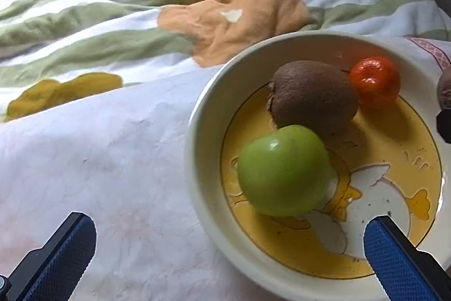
Output the position of the green apple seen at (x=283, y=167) relative to the camera: x, y, z in centimeters, axes x right, y up, z forward.
(2.7, -2.2, 16.2)

